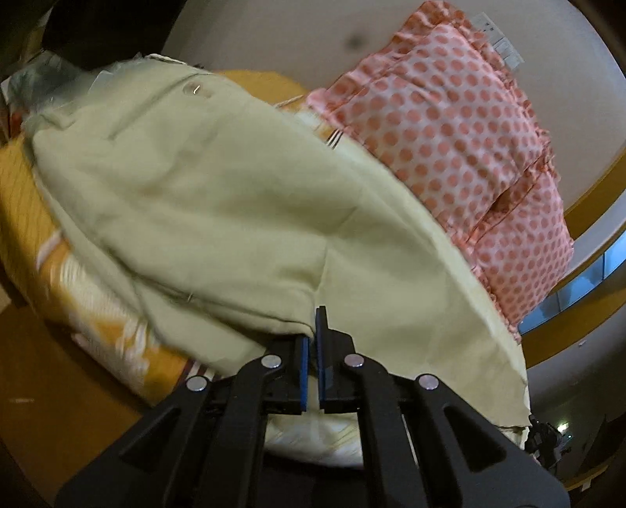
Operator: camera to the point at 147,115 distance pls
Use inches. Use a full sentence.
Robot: The point at 147,115 is at a depth of 4.4 in.
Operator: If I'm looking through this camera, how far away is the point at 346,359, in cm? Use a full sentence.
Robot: The estimated depth of the point at 346,359 from the camera is 7.9 cm.
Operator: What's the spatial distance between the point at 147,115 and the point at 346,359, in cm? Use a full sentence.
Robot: The straight-line distance between the point at 147,115 and the point at 346,359 is 18.3 cm.
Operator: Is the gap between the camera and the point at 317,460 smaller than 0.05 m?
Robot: Nope
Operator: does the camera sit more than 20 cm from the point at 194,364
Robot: Nope
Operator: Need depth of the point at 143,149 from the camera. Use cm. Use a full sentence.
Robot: The distance from the camera to the point at 143,149 is 10.2 cm.
